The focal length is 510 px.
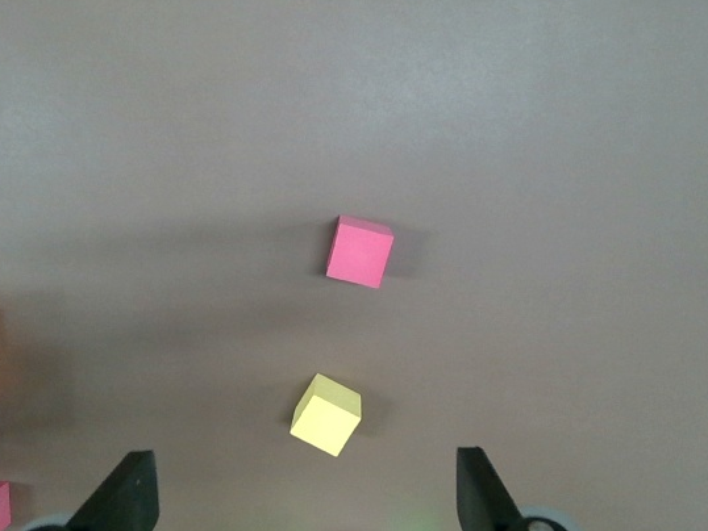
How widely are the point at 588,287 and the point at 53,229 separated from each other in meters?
0.641

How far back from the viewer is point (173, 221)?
59.0 centimetres

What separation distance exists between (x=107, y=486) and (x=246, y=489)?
611 mm

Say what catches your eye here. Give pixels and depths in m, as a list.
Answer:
- loose yellow block (325, 414): 0.585 m

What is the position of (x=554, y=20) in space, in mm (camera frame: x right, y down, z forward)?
(212, -259, 542)

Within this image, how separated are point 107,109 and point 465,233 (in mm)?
429

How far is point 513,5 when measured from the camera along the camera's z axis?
539mm

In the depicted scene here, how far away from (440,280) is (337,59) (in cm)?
27.5

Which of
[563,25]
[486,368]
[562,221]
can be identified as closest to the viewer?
[563,25]

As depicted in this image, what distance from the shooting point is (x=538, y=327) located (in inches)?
24.56

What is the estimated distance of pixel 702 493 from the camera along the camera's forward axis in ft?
2.223

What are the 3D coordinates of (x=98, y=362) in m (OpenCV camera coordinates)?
(-0.324, 0.122, 0.631)

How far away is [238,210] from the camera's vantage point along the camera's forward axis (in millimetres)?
588

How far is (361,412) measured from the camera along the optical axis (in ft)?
2.130

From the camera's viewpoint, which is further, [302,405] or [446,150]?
[302,405]

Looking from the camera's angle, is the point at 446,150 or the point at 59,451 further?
the point at 59,451

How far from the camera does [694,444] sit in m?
0.661

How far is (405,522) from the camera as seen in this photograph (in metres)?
0.687
